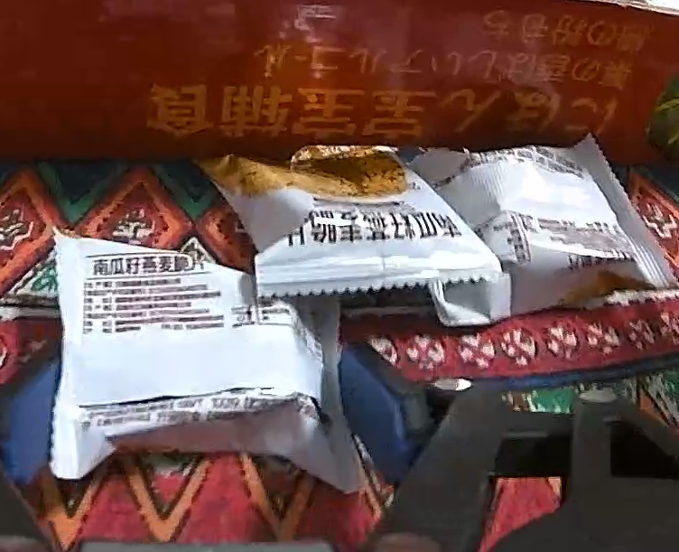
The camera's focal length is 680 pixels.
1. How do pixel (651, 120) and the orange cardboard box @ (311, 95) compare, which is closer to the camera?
The orange cardboard box @ (311, 95), it seems.
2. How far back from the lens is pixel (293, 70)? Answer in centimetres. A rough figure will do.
I'd say 18 centimetres.
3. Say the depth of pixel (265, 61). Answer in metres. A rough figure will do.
Looks like 0.18 metres.
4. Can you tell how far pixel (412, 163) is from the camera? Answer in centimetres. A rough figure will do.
21 centimetres or so.
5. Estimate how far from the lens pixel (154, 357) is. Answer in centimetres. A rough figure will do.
14 centimetres, roughly.
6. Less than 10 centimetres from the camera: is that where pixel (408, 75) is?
No
